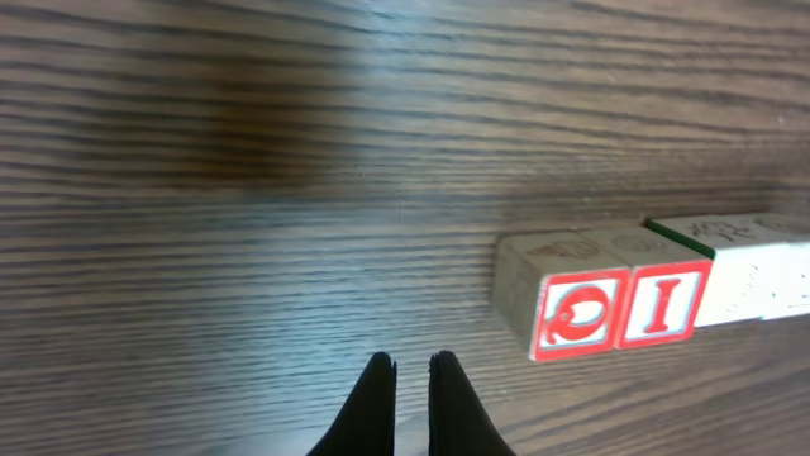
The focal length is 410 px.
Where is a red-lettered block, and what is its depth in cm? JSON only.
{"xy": [671, 270], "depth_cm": 12.4}
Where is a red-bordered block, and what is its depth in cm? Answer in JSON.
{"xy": [584, 297], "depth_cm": 12.0}
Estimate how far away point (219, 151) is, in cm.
11.2
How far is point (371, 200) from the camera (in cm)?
12.7
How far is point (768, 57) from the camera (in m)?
0.141
